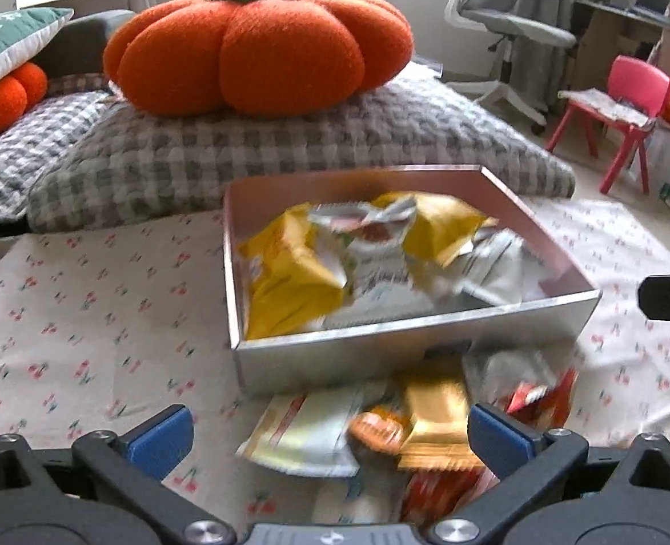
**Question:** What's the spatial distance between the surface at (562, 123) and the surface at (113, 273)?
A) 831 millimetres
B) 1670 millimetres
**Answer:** B)

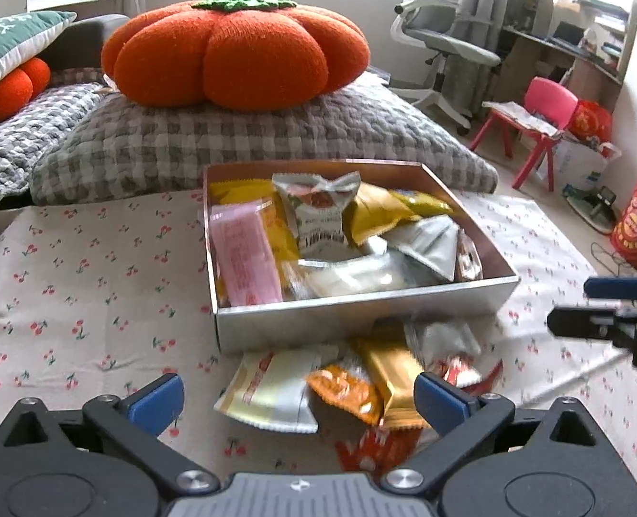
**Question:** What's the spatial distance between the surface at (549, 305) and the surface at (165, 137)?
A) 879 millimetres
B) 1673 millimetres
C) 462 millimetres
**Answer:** C)

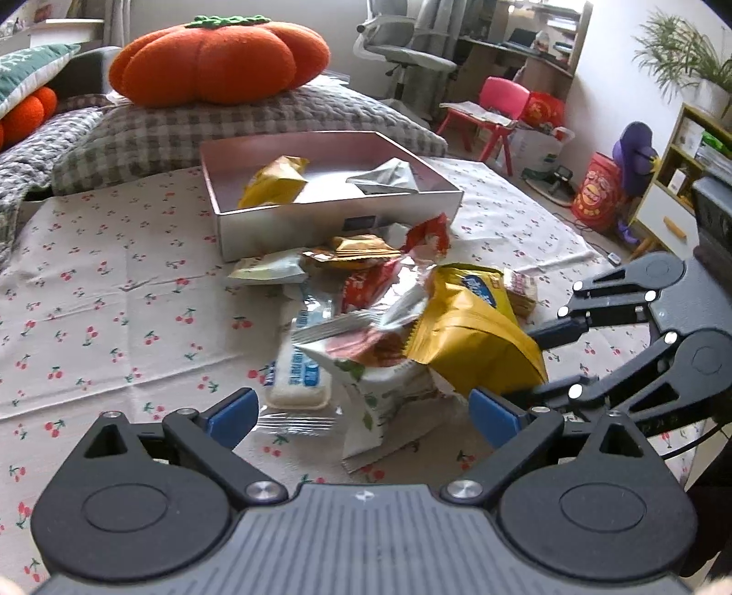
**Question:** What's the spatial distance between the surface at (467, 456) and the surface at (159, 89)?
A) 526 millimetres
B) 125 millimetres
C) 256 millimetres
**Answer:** A)

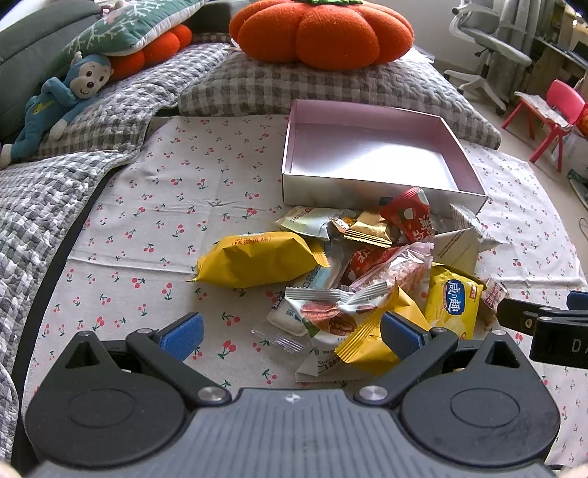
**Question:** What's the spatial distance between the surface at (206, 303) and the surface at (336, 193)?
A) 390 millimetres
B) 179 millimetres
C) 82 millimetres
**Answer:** B)

